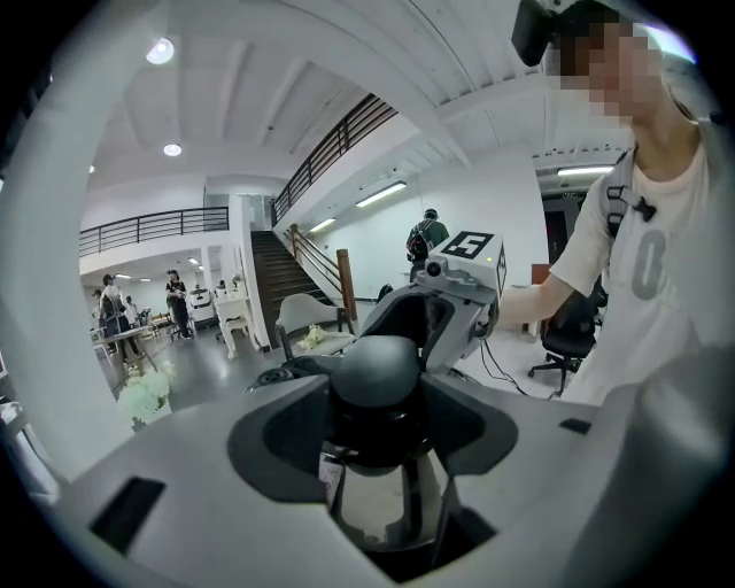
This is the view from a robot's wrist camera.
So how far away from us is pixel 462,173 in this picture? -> Around 2.41 meters.
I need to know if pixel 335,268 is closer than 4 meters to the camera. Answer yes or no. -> Yes.
